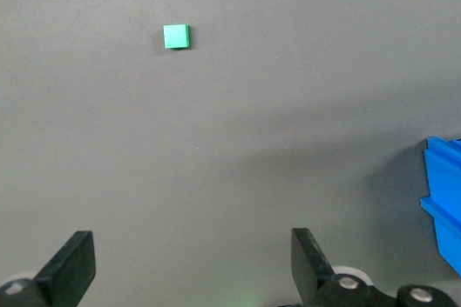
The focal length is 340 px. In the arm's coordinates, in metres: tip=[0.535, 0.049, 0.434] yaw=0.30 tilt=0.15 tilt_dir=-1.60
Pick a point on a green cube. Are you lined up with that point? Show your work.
Green cube: pixel (176, 34)
Spot straight below the gripper: (221, 104)
Error right in the image ≈ -0.070 m
Error up in the image ≈ 0.119 m
Image right, in the arm's axes = (cos(yaw), sin(yaw)) = (cos(0.30), sin(0.30)) = (0.955, 0.296)
Image up, in the arm's axes = (-sin(yaw), cos(yaw)) = (-0.296, 0.955)
Move = error right × image right + error up × image up = -0.070 × (0.955, 0.296) + 0.119 × (-0.296, 0.955) = (-0.102, 0.093) m
Goal = tip + move = (0.535, 0.049) + (-0.102, 0.093) = (0.433, 0.142) m
Length of the move = √((-0.102)² + 0.093²) = 0.138 m
Lined up (within 0.02 m)? 0.138 ≥ 0.02, so no
